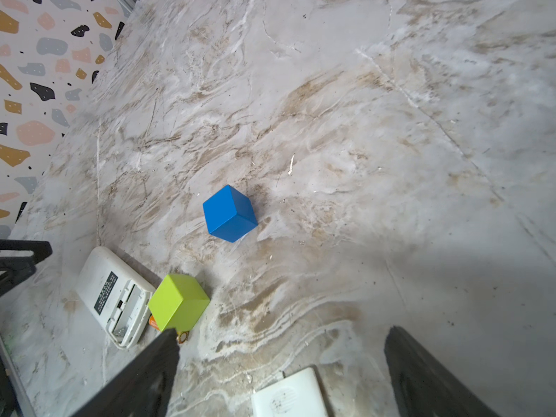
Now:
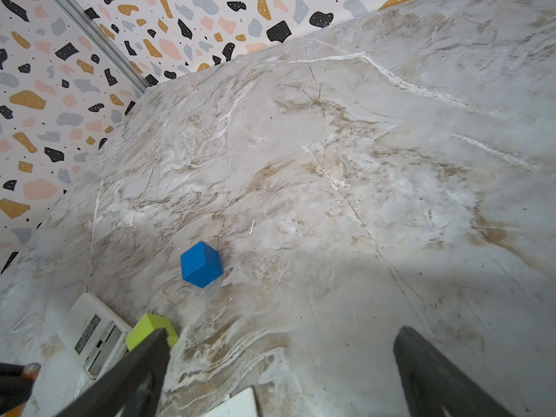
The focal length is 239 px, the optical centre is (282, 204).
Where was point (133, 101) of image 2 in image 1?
[122, 21]
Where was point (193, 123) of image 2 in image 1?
[198, 39]
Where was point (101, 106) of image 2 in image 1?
[86, 29]
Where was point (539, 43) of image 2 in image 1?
out of view
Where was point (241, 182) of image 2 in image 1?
[271, 108]
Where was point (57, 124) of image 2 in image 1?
[38, 53]
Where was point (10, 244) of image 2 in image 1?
[18, 194]
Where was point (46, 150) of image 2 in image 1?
[32, 85]
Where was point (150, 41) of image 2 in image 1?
out of view
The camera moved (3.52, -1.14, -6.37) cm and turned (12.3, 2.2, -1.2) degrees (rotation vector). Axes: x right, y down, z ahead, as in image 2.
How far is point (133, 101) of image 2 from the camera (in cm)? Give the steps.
Same point in image 1: (122, 21)
Lens distortion: small, but non-square pixels can throw off triangulation
Depth ≈ 79.8 cm
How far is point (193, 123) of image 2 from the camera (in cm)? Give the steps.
Same point in image 1: (198, 39)
Lens distortion: small, but non-square pixels can throw off triangulation
Depth ≈ 48.5 cm
